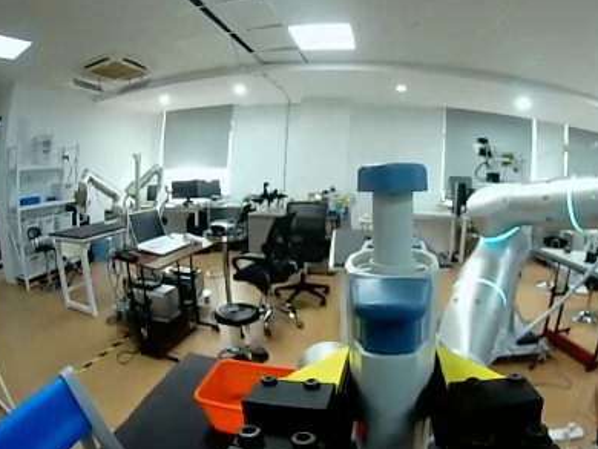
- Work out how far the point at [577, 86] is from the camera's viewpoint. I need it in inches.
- That's 102.9 in.
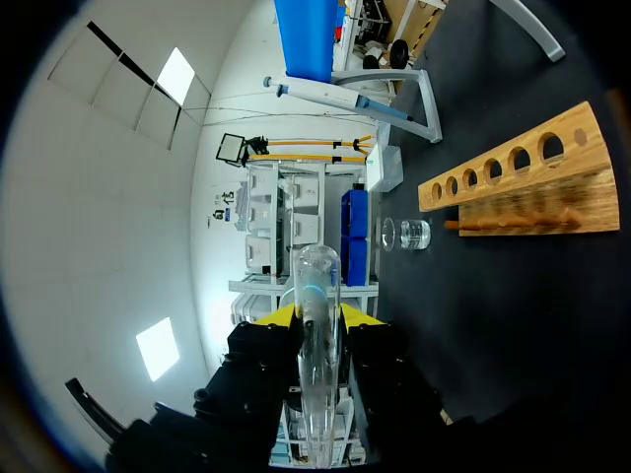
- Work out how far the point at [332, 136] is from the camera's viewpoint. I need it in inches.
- That's 91.6 in.
